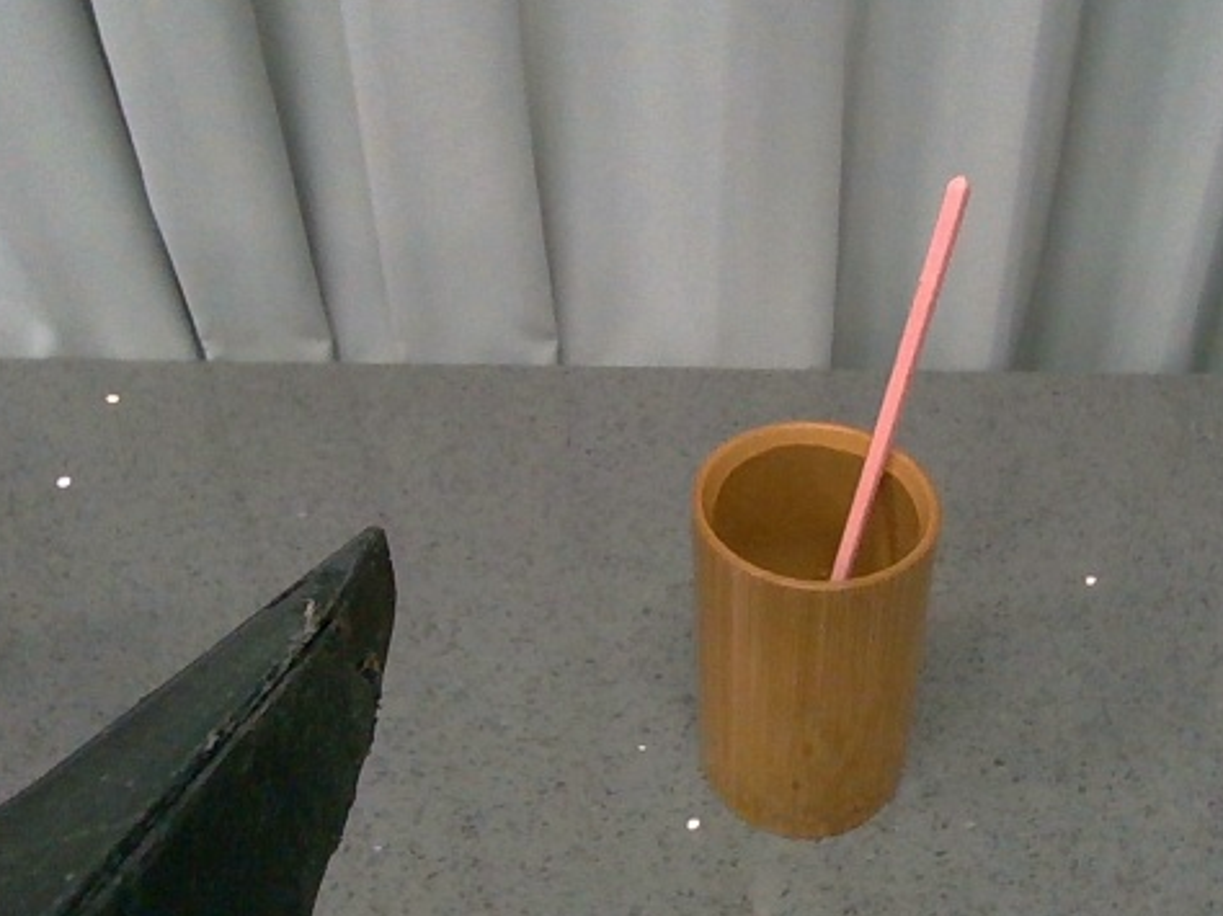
approx. length of the holder near 819,659: 14.8 cm.
the holder near 819,659 physical width: 7.3 cm.
